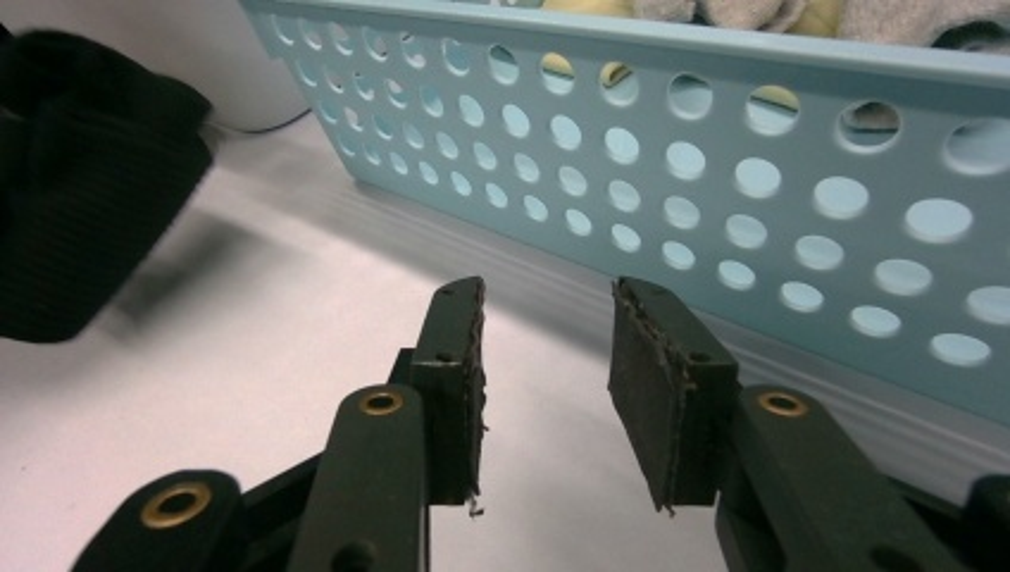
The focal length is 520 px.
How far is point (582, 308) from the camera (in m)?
0.16
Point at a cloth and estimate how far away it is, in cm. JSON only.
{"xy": [103, 148], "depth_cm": 15.2}
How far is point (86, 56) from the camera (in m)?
0.16
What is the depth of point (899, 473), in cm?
11.2
